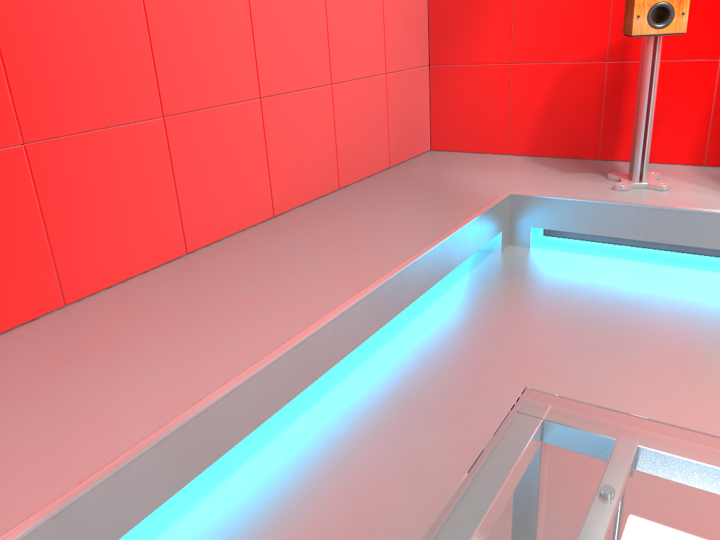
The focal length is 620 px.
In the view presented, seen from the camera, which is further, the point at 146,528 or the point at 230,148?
the point at 230,148

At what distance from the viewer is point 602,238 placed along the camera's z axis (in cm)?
287

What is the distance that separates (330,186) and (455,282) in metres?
0.84

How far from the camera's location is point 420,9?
137 inches

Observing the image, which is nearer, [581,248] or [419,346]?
[419,346]

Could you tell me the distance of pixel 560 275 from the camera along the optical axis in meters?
2.55

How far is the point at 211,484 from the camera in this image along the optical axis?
1502mm

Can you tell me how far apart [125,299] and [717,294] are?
2.08m

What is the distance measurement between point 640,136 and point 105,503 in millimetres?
2505

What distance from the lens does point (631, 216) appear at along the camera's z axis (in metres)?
2.57

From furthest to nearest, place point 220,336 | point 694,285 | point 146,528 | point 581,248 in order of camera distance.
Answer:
point 581,248
point 694,285
point 220,336
point 146,528

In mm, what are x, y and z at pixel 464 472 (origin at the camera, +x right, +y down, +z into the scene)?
(249, 483, 1485)

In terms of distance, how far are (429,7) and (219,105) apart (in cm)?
175

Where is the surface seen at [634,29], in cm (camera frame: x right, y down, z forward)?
(111, -97, 252)

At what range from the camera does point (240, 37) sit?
2.37 metres

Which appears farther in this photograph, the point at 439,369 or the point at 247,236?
the point at 247,236

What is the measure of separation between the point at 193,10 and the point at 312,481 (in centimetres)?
163

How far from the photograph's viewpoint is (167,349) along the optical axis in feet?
5.32

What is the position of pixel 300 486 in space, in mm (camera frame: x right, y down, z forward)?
(-140, 512, 1473)

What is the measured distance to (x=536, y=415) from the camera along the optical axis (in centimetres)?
53

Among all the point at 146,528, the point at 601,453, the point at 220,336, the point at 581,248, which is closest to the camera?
the point at 601,453

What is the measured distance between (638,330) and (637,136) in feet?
3.47

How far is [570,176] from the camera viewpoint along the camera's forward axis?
10.0ft
